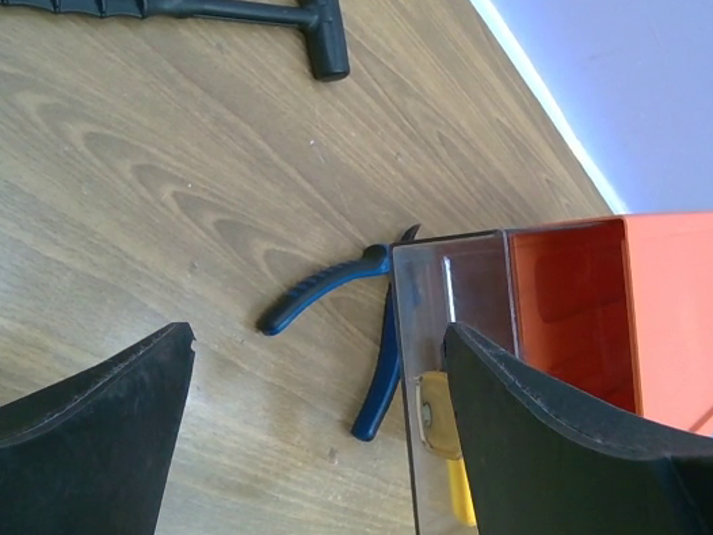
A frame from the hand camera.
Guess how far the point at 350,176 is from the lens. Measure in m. Approx. 0.359 m
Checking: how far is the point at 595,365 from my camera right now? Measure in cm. Approx. 41.3 cm
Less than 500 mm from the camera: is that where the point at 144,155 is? Yes
